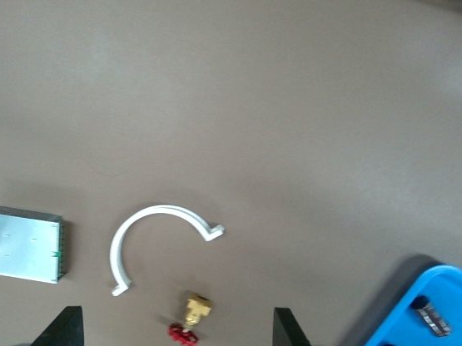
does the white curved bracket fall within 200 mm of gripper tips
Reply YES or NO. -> NO.
